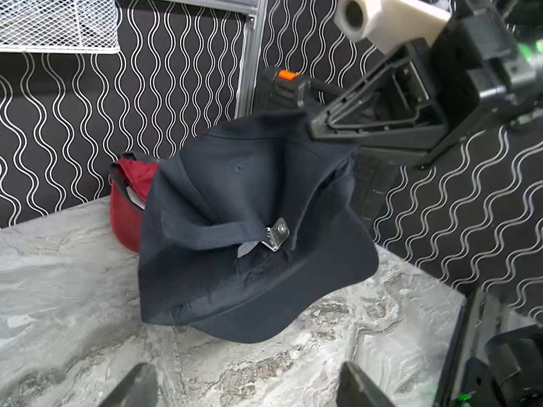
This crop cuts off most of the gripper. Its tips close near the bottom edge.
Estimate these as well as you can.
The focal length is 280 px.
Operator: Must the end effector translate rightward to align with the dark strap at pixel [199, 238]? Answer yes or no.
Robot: no
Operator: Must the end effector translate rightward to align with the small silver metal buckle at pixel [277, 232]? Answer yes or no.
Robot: yes
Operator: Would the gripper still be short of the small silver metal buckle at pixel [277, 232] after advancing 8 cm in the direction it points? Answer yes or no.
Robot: yes
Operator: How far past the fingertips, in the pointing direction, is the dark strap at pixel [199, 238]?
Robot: 12.8 cm
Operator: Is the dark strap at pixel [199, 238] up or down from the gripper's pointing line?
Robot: down
